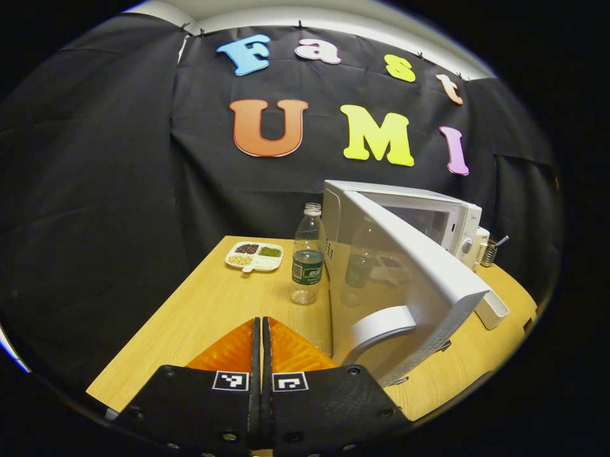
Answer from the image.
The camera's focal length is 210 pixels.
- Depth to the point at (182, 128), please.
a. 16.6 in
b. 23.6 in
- b
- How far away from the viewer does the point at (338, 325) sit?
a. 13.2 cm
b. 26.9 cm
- b
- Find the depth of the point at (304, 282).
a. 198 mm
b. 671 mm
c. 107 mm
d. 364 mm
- d
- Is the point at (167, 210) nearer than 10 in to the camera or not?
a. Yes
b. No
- b
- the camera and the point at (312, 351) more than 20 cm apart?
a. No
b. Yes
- a
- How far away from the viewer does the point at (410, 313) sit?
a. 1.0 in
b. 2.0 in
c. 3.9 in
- c
